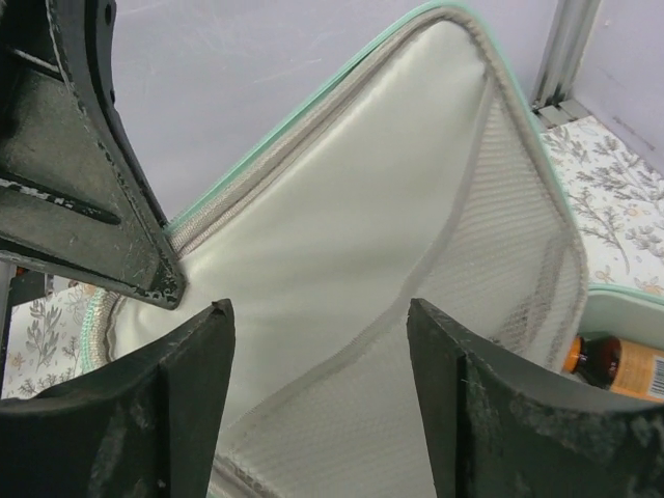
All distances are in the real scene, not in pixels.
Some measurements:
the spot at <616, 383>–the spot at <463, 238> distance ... 184 mm.
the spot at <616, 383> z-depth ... 319 mm.
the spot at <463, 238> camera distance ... 241 mm.
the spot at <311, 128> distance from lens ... 184 mm.
